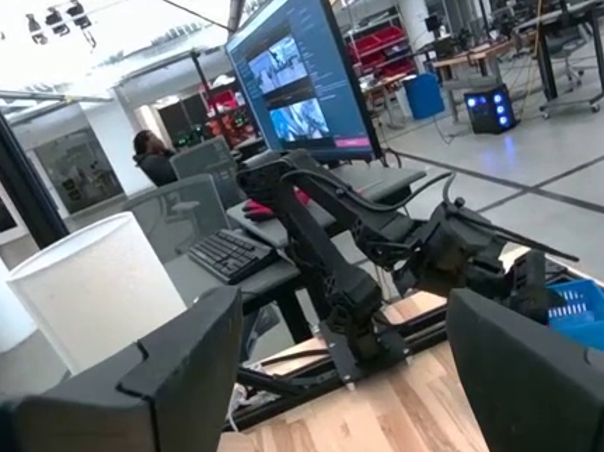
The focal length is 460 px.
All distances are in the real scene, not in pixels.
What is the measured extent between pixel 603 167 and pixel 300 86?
117.66 inches

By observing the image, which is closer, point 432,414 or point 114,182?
point 432,414

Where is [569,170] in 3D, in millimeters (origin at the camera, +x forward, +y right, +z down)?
(3416, 2021, -423)

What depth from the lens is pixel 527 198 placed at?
3238 mm

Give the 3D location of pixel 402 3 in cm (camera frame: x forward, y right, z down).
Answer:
(548.0, 121.6, -268.5)

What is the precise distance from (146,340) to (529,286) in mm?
550

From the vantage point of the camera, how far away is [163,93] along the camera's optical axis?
16.700 feet

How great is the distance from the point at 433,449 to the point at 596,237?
7.815 feet

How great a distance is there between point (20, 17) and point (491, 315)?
557.6 cm

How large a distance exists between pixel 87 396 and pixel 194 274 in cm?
134.4

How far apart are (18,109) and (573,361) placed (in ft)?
18.35

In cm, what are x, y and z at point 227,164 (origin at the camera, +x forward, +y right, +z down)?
(335.3, -54.5, -45.2)

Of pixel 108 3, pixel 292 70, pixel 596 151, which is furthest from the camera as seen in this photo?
pixel 108 3

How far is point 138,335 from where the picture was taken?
20.62 inches

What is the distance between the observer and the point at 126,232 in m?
0.53

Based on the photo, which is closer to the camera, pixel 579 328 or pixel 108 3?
pixel 579 328

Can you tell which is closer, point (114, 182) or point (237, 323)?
point (237, 323)

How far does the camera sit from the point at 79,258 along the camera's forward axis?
0.48 m

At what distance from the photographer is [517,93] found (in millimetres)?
5298

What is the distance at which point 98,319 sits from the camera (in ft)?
1.64

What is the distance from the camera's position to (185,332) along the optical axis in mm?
78

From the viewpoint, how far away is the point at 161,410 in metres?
0.06

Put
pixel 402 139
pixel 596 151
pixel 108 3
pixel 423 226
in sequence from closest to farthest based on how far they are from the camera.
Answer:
pixel 423 226 → pixel 596 151 → pixel 108 3 → pixel 402 139
